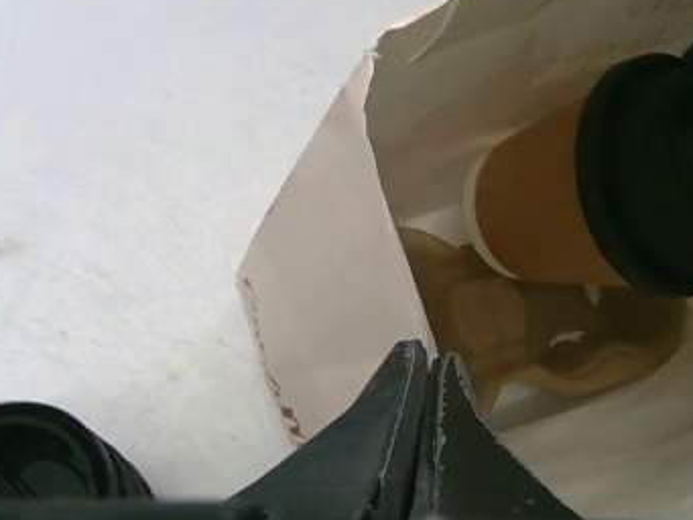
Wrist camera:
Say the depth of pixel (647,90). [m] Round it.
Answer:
Roughly 0.27 m.
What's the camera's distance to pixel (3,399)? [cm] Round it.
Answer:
Roughly 41 cm.
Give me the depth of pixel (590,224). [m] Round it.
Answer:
Roughly 0.27 m.
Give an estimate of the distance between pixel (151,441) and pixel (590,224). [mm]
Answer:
Roughly 243 mm.
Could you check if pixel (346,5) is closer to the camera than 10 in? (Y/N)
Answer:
N.
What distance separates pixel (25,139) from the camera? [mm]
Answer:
Roughly 508 mm.
